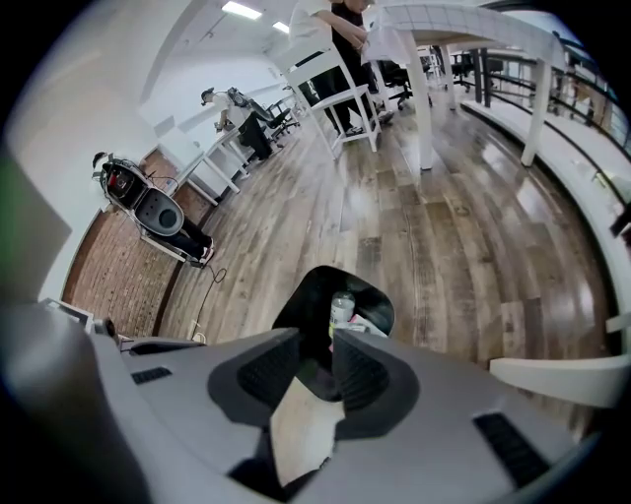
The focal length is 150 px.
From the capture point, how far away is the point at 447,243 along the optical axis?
0.443 metres

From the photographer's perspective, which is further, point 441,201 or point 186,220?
point 186,220

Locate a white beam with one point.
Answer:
(558,374)

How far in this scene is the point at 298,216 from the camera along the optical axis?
93.7cm

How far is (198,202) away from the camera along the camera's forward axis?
2.051 meters

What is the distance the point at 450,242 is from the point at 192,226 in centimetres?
195.9

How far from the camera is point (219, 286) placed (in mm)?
1013

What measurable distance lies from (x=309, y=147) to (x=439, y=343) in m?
2.080

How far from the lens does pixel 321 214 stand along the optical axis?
0.836 meters

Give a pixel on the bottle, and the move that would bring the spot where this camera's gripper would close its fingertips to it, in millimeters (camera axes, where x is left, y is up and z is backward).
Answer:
(341,307), offset (-74, -86, -285)

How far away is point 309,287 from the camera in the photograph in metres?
0.362

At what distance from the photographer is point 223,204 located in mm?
2140

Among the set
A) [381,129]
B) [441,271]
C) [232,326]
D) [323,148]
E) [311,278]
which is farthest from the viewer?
[323,148]

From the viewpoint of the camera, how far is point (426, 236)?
0.494 metres

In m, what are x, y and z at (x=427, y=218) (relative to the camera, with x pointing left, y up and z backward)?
(-0.453, 0.159, -0.524)

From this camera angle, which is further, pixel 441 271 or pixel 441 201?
pixel 441 201

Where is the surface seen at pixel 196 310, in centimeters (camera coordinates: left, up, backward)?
(103.5, -46.6, -104.5)

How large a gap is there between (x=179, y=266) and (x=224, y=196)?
1405mm

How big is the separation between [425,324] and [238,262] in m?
1.135
